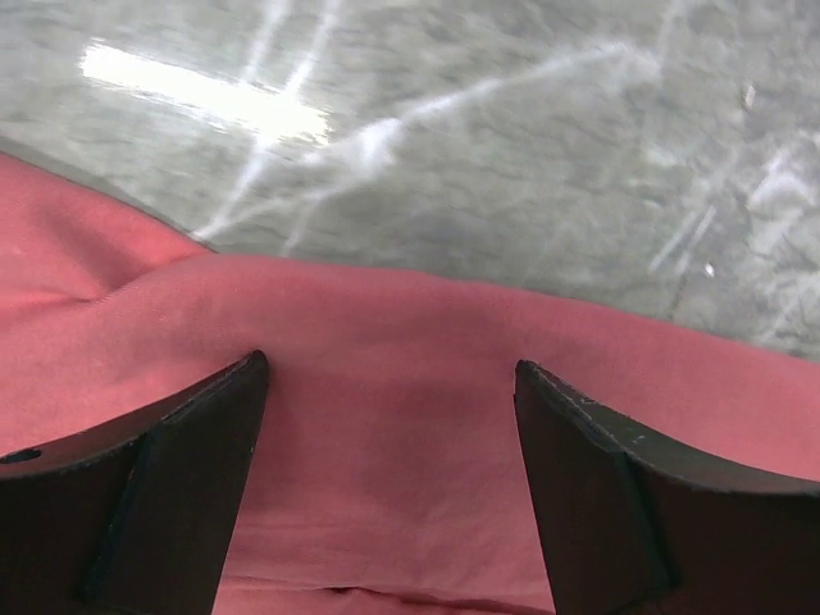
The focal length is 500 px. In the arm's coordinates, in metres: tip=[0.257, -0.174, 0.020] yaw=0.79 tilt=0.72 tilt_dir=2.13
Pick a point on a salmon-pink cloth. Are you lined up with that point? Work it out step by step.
Salmon-pink cloth: at (388, 493)
Spot straight below the gripper: (385, 364)
Gap right in the image ≈ 0.001 m
Gap up in the image ≈ -0.045 m
Image right, in the arm's axes = (cos(yaw), sin(yaw)) = (cos(0.79), sin(0.79)) = (0.704, 0.710)
Image up, in the arm's axes = (-sin(yaw), cos(yaw)) = (-0.710, 0.704)
Move = gap right × image right + gap up × image up = 0.001 × (0.704, 0.710) + (-0.045) × (-0.710, 0.704) = (0.033, -0.031) m
Goal = tip + move = (0.257, -0.174) + (0.033, -0.031) = (0.290, -0.205) m
Distance to move = √(0.033² + (-0.031)²) = 0.045 m
Lined up (within 0.02 m)? 0.045 ≥ 0.02, so no
